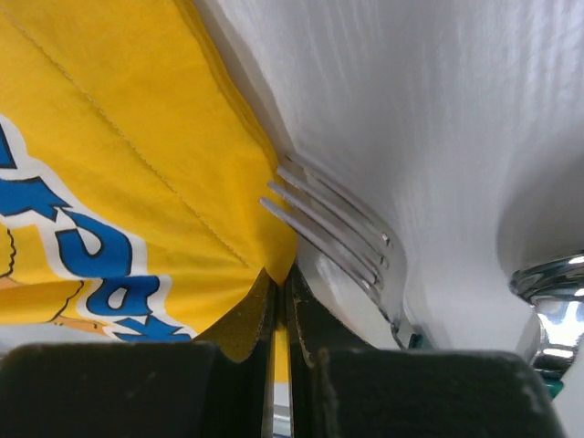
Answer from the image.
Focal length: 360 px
Between pixel (213, 217) and the spoon bowl at (552, 282), the distance is 10.7 cm.
The picture puts the spoon bowl at (552, 282) at a depth of 9.8 cm.
Comparing pixel (213, 217) with pixel (280, 127), the nearer to the camera is pixel (280, 127).
Pixel (240, 60) is at a depth of 8.4 cm.
The distance from the camera to pixel (329, 130) is 9.2 cm.
